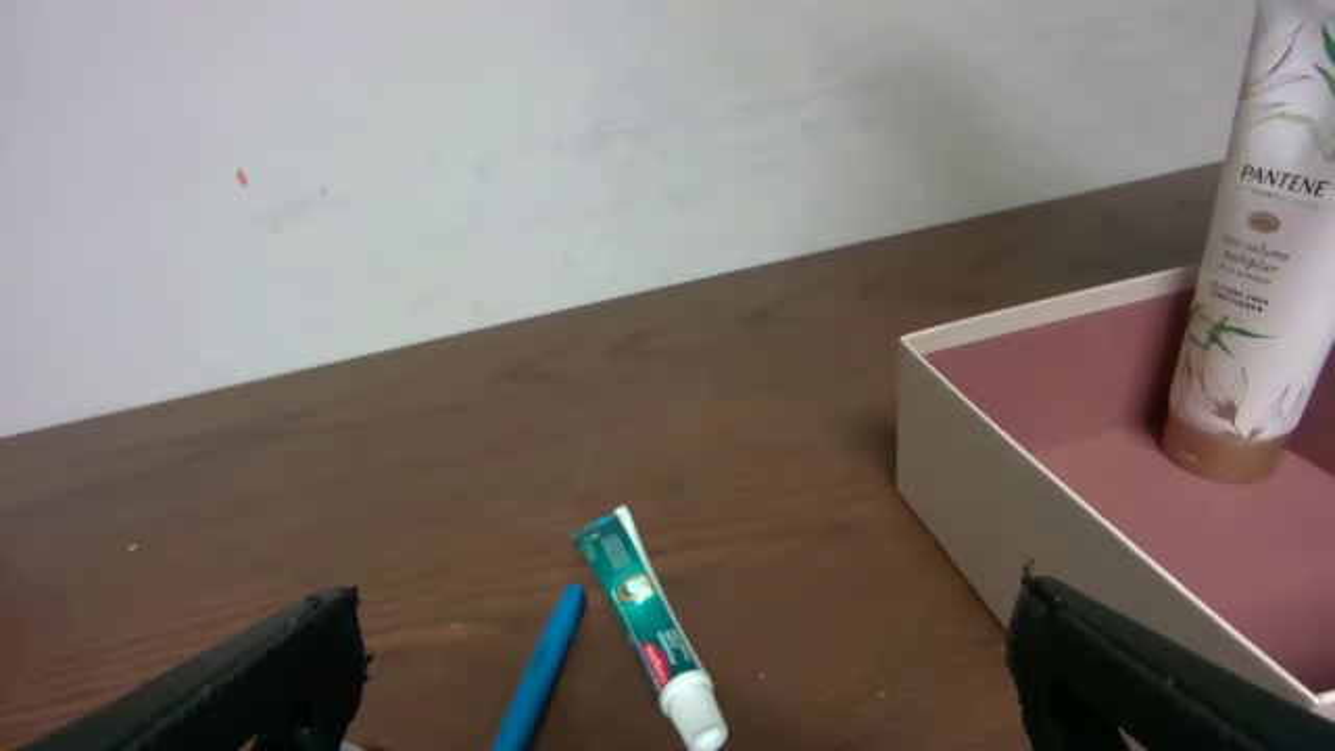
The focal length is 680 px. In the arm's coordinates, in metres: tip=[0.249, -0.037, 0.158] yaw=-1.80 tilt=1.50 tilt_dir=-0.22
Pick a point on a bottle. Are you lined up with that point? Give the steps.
Bottle: pixel (1250, 249)
Spot straight below the gripper: below the image
Gap right in the image: about 0.233 m
Gap up in the image: about 0.197 m
Image right, in the arm's axes = (cos(yaw), sin(yaw)) = (cos(-1.80), sin(-1.80)) = (-0.227, -0.974)
Image up, in the arm's axes = (-sin(yaw), cos(yaw)) = (0.974, -0.227)
Move = gap right * image right + gap up * image up = 0.233 * (-0.227, -0.974) + 0.197 * (0.974, -0.227) = (0.139, -0.272) m
Target = tip + move = (0.249, -0.037) + (0.139, -0.272) = (0.388, -0.309) m
Distance to move = sqrt(0.139^2 + (-0.272)^2) = 0.305 m
Lined up (within 0.02 m)? 0.305 >= 0.02, so no
